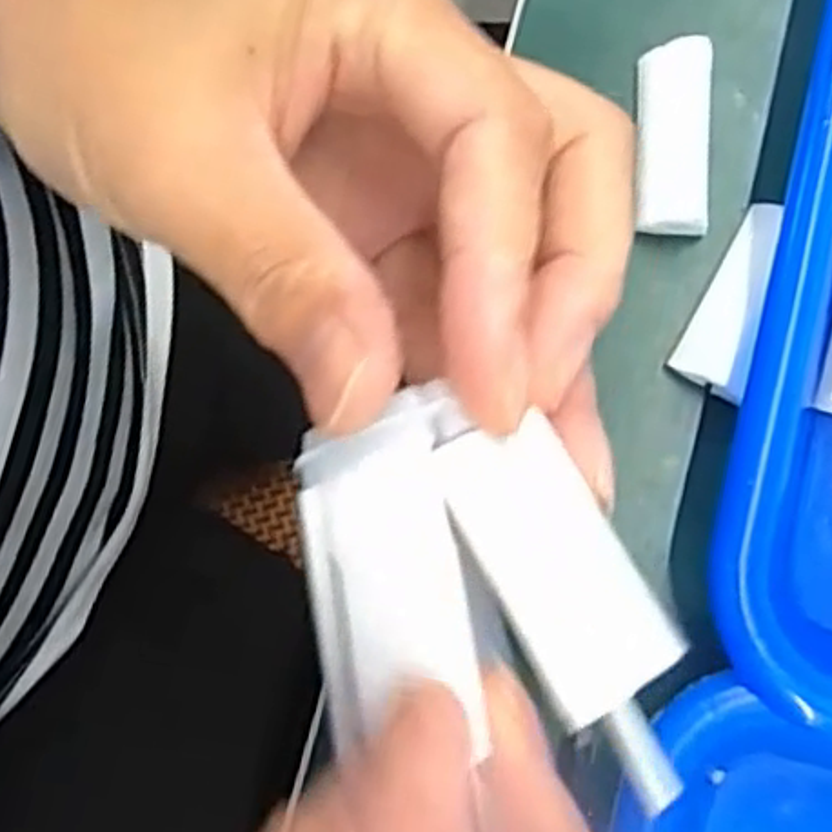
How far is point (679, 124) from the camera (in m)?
0.25
